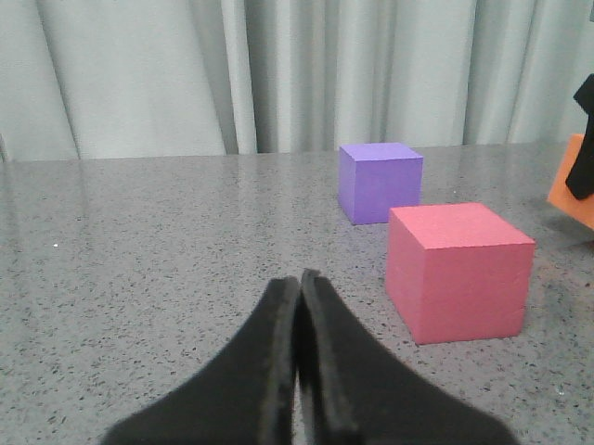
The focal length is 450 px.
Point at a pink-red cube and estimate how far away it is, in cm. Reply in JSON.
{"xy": [458, 266], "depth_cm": 23.7}
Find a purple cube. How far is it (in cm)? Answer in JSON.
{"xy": [380, 175], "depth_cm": 39.3}
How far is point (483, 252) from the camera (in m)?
0.23
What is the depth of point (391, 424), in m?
0.06
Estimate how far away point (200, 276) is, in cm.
32.3
